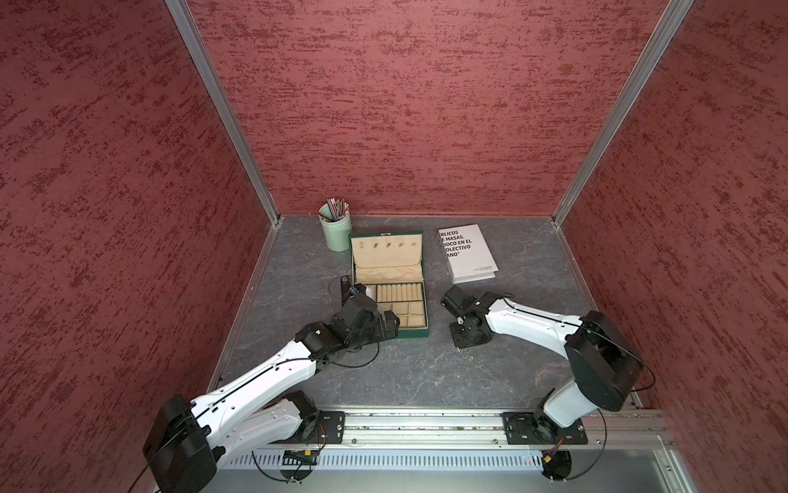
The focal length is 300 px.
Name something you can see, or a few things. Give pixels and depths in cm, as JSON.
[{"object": "coloured pencils bundle", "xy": [338, 208], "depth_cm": 106.1}, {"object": "mint green pencil cup", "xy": [337, 233], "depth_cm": 103.2}]
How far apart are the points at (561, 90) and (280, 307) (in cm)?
109.2
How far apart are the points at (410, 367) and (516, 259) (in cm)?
55.9
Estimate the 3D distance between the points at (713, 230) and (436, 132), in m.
0.738
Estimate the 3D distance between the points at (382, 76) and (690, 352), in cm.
104.2
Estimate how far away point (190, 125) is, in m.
0.779
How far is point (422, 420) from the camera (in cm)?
77.3
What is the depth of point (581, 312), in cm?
97.6
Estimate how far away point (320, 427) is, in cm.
75.1
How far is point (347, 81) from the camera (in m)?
0.852
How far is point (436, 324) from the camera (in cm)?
93.9
